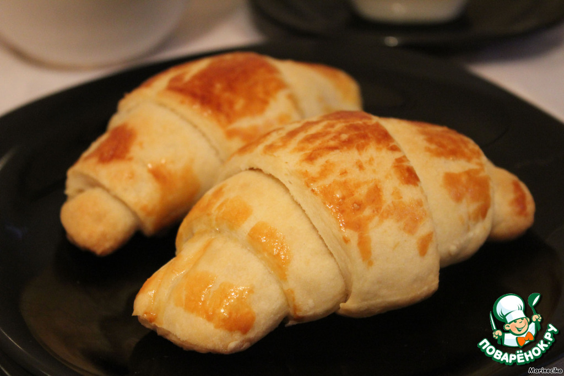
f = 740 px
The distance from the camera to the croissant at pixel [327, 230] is 20.9 cm.
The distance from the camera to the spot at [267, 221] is 21.1 cm.
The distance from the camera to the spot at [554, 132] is 28.0 cm.
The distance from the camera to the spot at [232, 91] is 26.8 cm.
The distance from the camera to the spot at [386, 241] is 21.0 cm.
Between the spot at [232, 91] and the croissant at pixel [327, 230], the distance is 8.1 cm.
